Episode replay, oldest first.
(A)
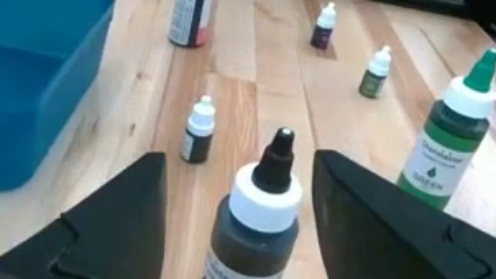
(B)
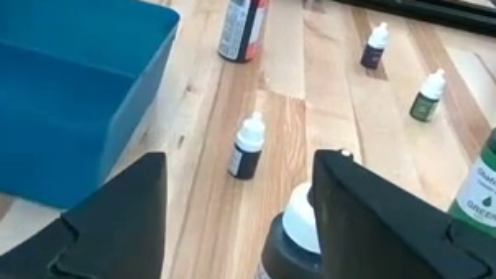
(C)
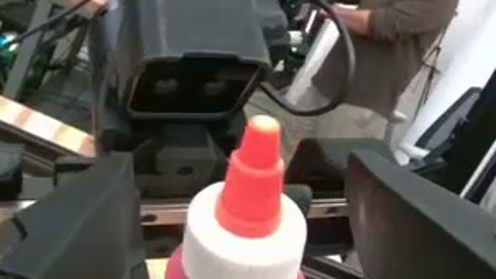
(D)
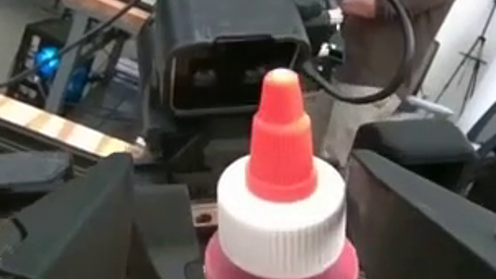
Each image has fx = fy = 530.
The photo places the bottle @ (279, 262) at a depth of 10.4 centimetres.
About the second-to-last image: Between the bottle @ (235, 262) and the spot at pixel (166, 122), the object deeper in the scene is the spot at pixel (166, 122).
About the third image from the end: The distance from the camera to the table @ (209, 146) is 39.5 centimetres.
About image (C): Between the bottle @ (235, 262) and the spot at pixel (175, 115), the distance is 10.6 centimetres.
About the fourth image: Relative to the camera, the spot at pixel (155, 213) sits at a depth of 17.9 centimetres.
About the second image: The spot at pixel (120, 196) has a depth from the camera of 8.3 centimetres.
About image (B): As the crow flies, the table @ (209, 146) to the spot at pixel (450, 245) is 32.9 centimetres.
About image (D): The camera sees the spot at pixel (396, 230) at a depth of 8.8 centimetres.
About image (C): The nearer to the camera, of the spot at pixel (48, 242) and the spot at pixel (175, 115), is the spot at pixel (48, 242).
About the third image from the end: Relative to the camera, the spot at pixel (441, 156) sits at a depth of 46.1 centimetres.
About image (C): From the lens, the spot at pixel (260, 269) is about 11.1 centimetres away.
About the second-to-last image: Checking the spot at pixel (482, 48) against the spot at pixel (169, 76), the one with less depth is the spot at pixel (169, 76).
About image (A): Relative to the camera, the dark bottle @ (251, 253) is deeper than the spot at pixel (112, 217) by 14.5 centimetres.
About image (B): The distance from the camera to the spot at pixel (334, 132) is 45.4 centimetres.
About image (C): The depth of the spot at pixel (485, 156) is 69.4 centimetres.
